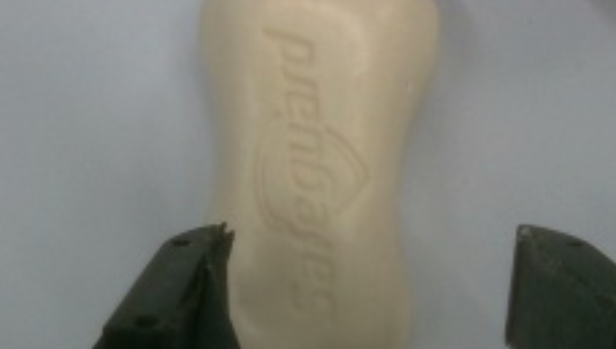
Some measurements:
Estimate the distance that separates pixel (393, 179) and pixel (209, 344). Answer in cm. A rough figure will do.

6

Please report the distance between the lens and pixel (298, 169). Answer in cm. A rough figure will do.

13

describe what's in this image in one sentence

A cream bar of soap with embossed lettering lies on a plain pale grey-white surface, with two dark gripper fingers at the bottom of the view.

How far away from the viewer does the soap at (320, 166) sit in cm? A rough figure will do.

13

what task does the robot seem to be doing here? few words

Probably picking up the soap bar

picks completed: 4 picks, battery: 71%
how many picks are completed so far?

4 picks

